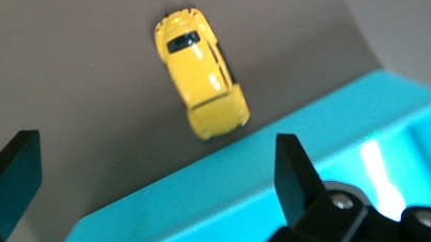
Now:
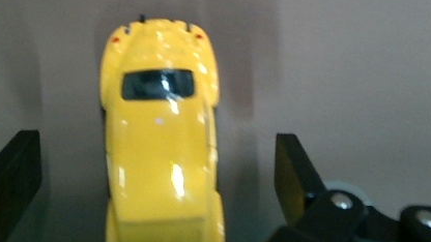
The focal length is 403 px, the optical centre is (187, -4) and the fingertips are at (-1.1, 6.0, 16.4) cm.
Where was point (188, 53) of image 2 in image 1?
[192, 22]
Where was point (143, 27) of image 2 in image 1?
[168, 19]
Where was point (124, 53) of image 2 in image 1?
[164, 34]
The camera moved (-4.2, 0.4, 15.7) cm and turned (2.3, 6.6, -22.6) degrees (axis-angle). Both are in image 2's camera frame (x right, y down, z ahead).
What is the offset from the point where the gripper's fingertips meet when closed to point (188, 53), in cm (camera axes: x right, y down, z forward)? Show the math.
Same point in image 1: (192, 22)
Lens distortion: small
With the camera's turn undone = (192, 22) rotated by (-2.3, -6.6, 22.6) degrees = (133, 29)
Parallax in x = 133 − 188 = -55 px
Pixels from centre = 133 − 187 = -54 px
Depth = (focal length × move right − pixels from centre × move ahead) ÷ parallax = (403 × (-4.2) − (-54) × 15.7) ÷ (-55) = (-1692.6 − (-847.8)) ÷ (-55) = -844.8 ÷ (-55) = 15.4 cm
Right of the camera = (x − centre x) × depth ÷ focal length = (188 − 187) × 15.4 ÷ 403 = 0.0 cm
Down from the camera = (y − centre y) × depth ÷ focal length = (53 − (-4)) × 15.4 ÷ 403 = 2.2 cm
From the fingertips = (right, down, depth) − fingertips = (0.0, 2.2, 15.4) − (-1.1, 6.0, 16.4) = (1.1, -3.8, -1.0) cm
Between the fingers? no
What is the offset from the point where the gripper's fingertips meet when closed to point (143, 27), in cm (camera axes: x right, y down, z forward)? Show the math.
Same point in image 1: (168, 19)
Lens distortion: small
With the camera's turn undone = (168, 19) rotated by (-2.3, -6.6, 22.6) degrees = (111, 17)
Parallax in x = 111 − 143 = -32 px
Pixels from centre = 111 − 187 = -76 px
Depth = (focal length × move right − pixels from centre × move ahead) ÷ parallax = (403 × (-4.2) − (-76) × 15.7) ÷ (-32) = (-1692.6 − (-1193.2)) ÷ (-32) = -499.4 ÷ (-32) = 15.6 cm
Right of the camera = (x − centre x) × depth ÷ focal length = (143 − 187) × 15.6 ÷ 403 = -1.7 cm
Down from the camera = (y − centre y) × depth ÷ focal length = (27 − (-4)) × 15.6 ÷ 403 = 1.2 cm
From the fingertips = (right, down, depth) − fingertips = (-1.7, 1.2, 15.6) − (-1.1, 6.0, 16.4) = (-0.6, -4.8, -0.8) cm
Between the fingers? no
